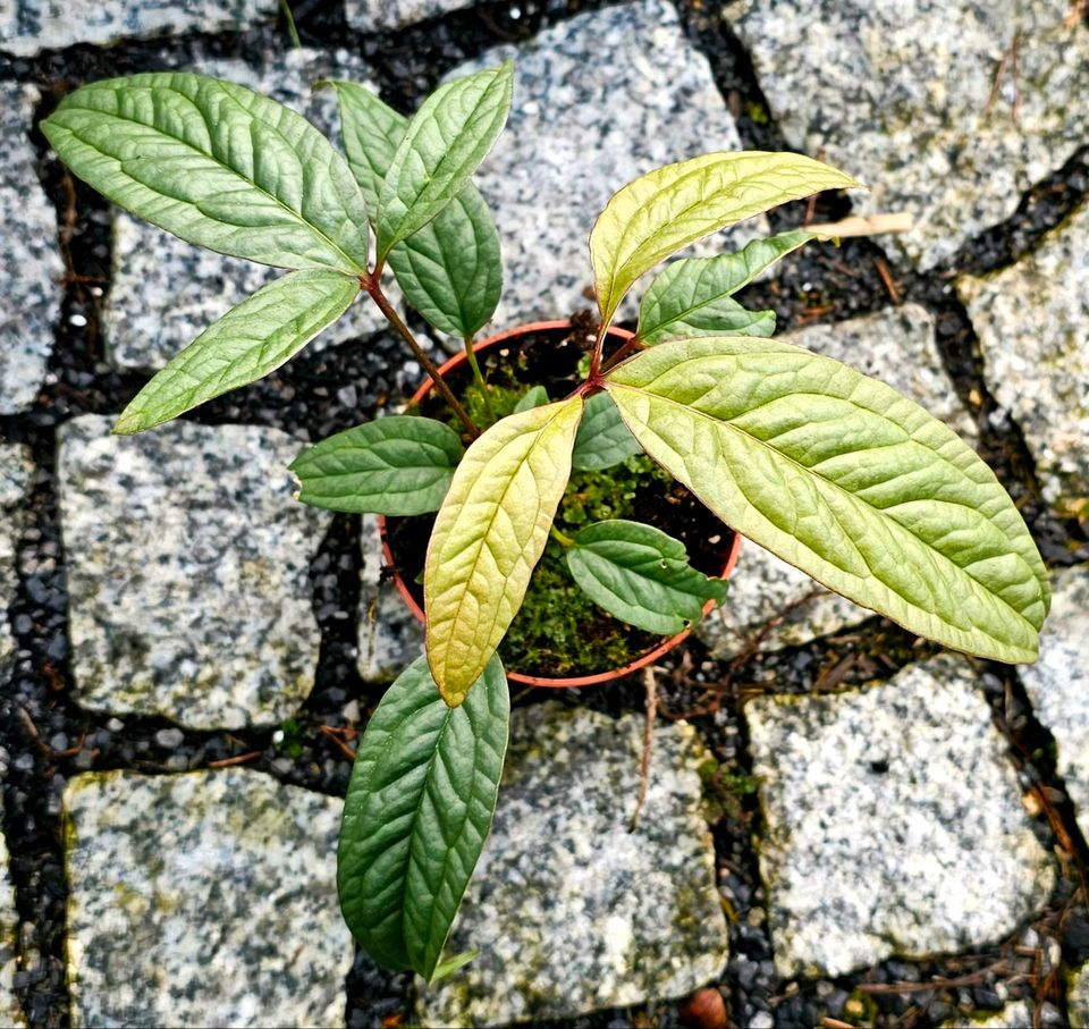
- How far away from the viewer does the grey paving stone located at 785,583 sit (centimetres)? Return JSON.
- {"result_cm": 58.1}
- Let me know the depth of the spot at pixel 201,779. Give it in centimetres. Return JSON.
- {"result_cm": 55.8}
- Please tell me the depth of the terracotta pot located at 517,675 as seen from the camera. Give it in centimetres. Return JSON.
- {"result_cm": 52.4}
- What's the 3D distance the spot at pixel 11,707 to the grey paving stone located at 785,583 (centimetres)? Return JSON.
- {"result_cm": 28.3}
- Depth estimate for the spot at pixel 11,707, please. Give it in centimetres. Return JSON.
- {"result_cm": 55.8}
- Quick check: how far is the spot at pixel 201,779 from the terracotta pot located at 517,675 (centimetres)? Return JSON.
- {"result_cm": 12.5}
- For this image, determine the depth of the spot at pixel 48,251. Give it in centimetres. Return JSON.
- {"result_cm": 57.7}
- What's the distance to the spot at pixel 109,450 from the camera position (centimetres)? Return JSON.
- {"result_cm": 57.0}
